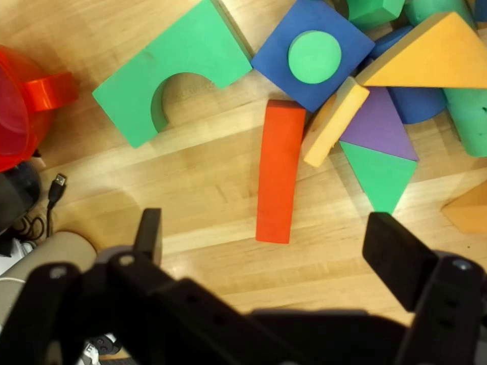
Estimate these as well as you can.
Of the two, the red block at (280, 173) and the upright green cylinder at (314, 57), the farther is the red block.
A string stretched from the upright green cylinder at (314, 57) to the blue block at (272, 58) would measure 5.8 centimeters.
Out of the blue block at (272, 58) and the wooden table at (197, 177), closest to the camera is the blue block.
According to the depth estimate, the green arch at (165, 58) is 35.5 centimeters from the camera.
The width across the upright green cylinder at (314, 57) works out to 3.9 centimeters.
